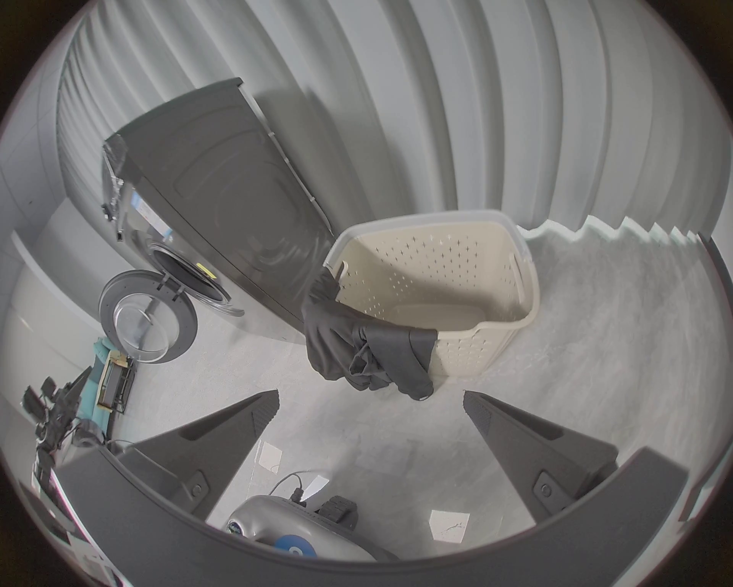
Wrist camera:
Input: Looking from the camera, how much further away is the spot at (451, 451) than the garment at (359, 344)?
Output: about 6.6 centimetres
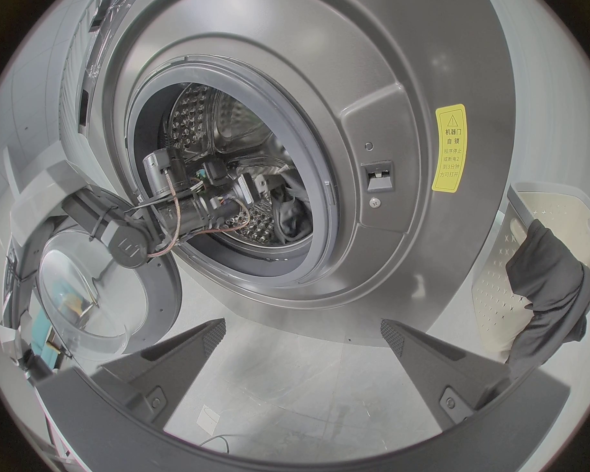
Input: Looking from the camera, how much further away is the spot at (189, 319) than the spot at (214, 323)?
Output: about 59.6 centimetres
